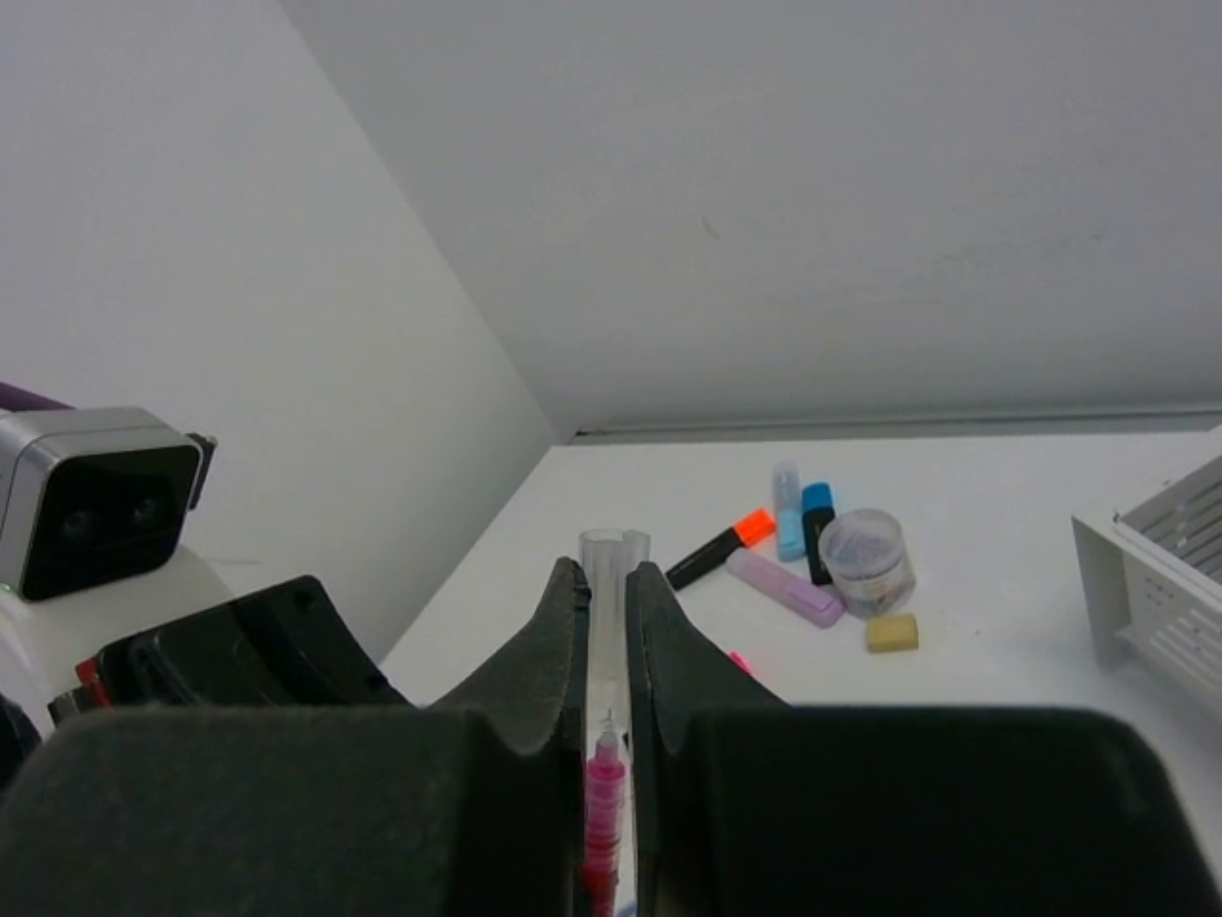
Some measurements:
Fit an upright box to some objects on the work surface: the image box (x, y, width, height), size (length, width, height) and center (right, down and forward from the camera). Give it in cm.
1. clear plastic cup: [819, 510, 96, 107]; [5.6, 5.3, 5.3]; [18.8, 8.0, 54.0] cm

